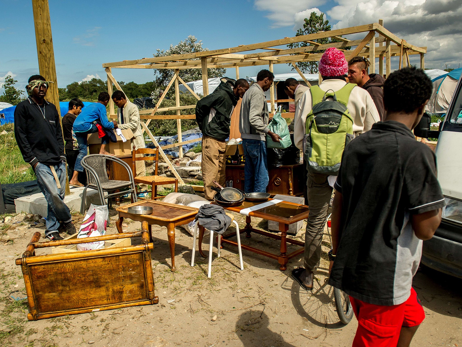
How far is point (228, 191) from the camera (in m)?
4.227
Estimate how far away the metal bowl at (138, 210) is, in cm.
402.0
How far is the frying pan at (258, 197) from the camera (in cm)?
434.8
